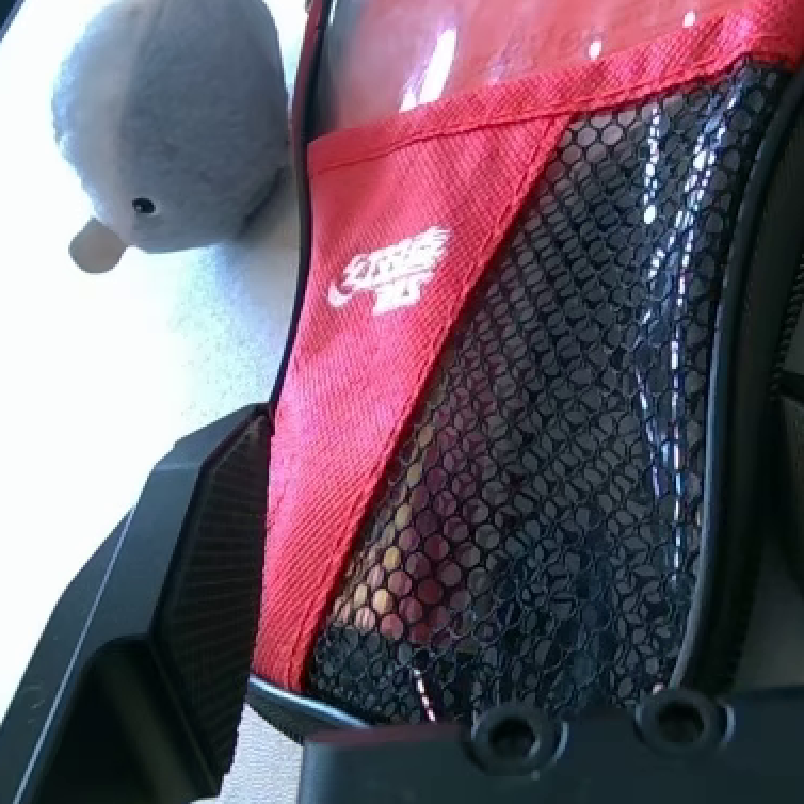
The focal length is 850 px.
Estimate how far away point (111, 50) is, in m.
0.208
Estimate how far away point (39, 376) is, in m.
0.319
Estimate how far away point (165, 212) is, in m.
0.224
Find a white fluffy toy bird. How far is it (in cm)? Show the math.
Position in the image: (173, 101)
Edge pixels: (52, 109), (285, 84)
Apparent span = sqrt((285 - 52)^2 + (109 - 84)^2) = 234 px
Actual span: about 6.0 cm
Distance from the camera = focal length * actual span / apparent span = 850 * 6.0 / 234 = 21.8 cm
